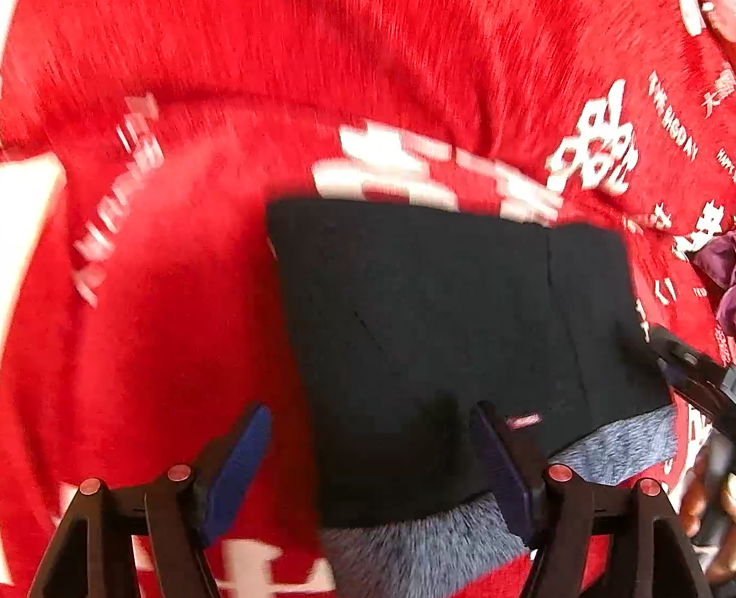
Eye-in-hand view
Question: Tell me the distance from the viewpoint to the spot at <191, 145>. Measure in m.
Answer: Roughly 0.257 m.

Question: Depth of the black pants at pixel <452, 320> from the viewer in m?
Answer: Roughly 0.155 m.

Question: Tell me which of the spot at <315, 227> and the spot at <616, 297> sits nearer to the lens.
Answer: The spot at <315, 227>.

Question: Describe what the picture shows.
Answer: A folded black garment with a grey section lies on red fabric printed with white characters, with gripper jaws at the bottom and another dark device and part of a hand at the right edge.

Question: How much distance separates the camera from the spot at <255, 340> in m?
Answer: Roughly 0.181 m.

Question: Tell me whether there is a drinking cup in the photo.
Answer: No, there is no drinking cup in view.

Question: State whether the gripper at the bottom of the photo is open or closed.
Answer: It is open.

